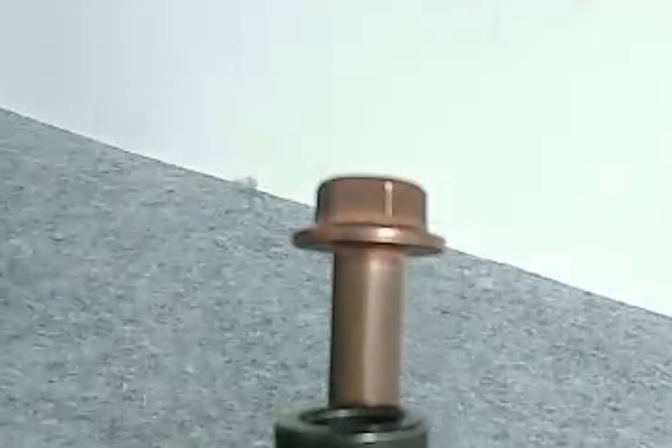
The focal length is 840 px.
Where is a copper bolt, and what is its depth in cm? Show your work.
Location: (368, 219)
Edges: (368, 178), (368, 406)
Size in the image = 406 − 178 = 228 px
True size ≈ 3.1 cm
Depth = focal length × true size / size in the image = 840 × 3.1 / 228 = 11.4 cm
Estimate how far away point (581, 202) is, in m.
0.447
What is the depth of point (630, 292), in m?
0.459
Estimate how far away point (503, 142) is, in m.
0.445
